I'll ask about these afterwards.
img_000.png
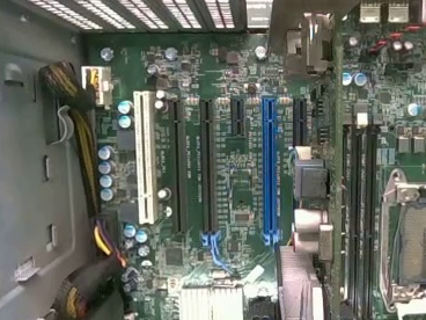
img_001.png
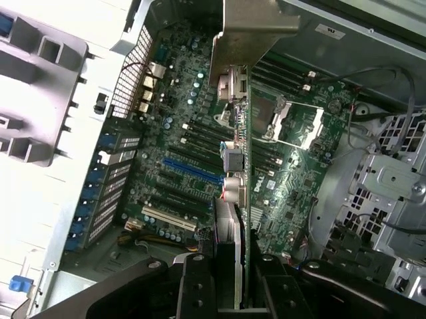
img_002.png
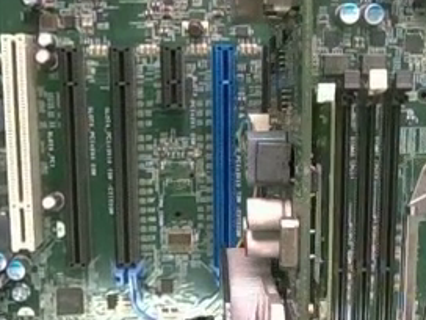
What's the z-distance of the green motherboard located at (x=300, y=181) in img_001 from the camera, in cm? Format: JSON {"result_cm": 41.0}
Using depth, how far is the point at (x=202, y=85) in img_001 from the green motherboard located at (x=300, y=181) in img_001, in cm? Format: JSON {"result_cm": 21.0}
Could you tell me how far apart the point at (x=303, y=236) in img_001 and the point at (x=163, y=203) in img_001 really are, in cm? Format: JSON {"result_cm": 23.0}
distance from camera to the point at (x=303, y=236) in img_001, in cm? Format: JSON {"result_cm": 41.9}
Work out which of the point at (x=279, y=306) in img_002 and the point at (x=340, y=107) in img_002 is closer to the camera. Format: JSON {"result": "point at (x=279, y=306) in img_002"}
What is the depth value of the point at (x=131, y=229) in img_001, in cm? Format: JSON {"result_cm": 37.9}
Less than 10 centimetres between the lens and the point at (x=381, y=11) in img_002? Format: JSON {"result": false}
